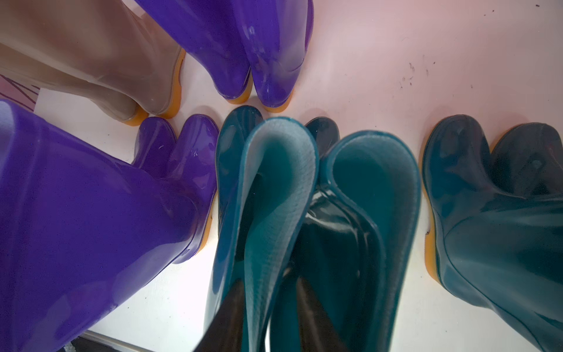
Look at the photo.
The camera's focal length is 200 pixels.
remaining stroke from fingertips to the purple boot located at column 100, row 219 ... 6.9 cm
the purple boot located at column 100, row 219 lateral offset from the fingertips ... left by 14.4 cm
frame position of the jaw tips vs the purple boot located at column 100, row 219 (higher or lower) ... lower
